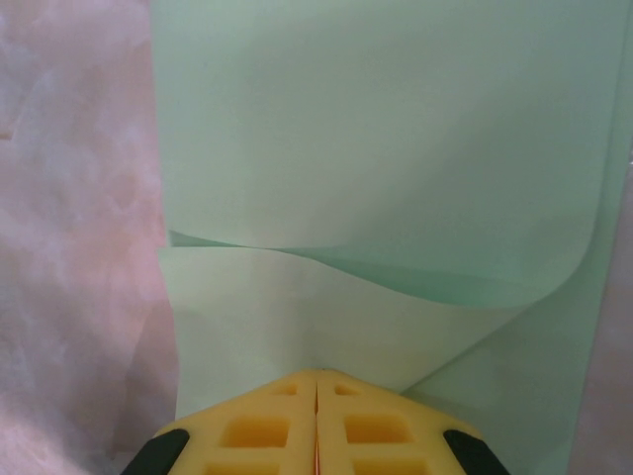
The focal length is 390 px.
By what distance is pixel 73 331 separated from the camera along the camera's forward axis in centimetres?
13.4

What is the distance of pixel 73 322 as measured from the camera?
133 millimetres

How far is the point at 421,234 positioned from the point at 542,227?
0.020 m

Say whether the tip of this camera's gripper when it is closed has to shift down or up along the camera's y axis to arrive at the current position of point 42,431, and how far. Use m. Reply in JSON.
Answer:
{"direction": "down", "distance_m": 0.043}

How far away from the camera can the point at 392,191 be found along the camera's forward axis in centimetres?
7.4

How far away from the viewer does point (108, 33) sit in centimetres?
10.0

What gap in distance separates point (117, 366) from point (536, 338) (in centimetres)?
12.2

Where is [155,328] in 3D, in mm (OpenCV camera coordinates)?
(-48, 26, 115)

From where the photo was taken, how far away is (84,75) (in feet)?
0.349

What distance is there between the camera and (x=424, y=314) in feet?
0.246

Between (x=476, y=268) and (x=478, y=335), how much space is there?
1.3 centimetres

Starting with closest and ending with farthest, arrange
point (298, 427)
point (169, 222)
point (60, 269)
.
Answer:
1. point (298, 427)
2. point (169, 222)
3. point (60, 269)

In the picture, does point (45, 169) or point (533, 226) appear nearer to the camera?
point (533, 226)

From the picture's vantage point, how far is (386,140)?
0.073m

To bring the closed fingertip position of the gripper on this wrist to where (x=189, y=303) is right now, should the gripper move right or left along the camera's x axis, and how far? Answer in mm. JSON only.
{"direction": "left", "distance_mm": 34}

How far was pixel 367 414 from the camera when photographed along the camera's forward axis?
0.229 feet

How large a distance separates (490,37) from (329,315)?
59 millimetres

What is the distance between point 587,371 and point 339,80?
69mm

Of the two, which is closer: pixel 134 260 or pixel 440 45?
pixel 440 45

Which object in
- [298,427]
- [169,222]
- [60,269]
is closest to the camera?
[298,427]

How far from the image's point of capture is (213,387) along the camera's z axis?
0.106m

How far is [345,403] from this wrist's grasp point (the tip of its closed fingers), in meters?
0.022

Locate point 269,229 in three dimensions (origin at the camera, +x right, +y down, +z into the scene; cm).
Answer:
(-1.1, -0.3, 8.7)

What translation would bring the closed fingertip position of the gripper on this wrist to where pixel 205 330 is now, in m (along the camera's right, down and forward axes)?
(-0.030, -0.012, 0.007)

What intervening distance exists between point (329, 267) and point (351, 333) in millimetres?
15

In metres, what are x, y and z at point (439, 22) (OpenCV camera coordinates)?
(0.021, -0.038, 0.066)
